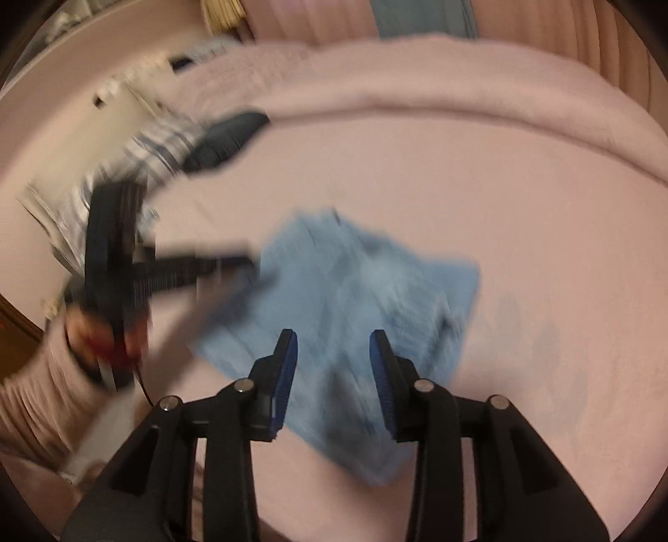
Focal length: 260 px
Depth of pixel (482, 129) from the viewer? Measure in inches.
13 in
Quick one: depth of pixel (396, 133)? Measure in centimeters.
38 cm
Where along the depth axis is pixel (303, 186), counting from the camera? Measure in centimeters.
36 cm
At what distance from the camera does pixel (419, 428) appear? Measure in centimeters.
6 cm
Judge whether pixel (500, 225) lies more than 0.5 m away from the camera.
No
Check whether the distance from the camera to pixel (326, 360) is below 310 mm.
Yes
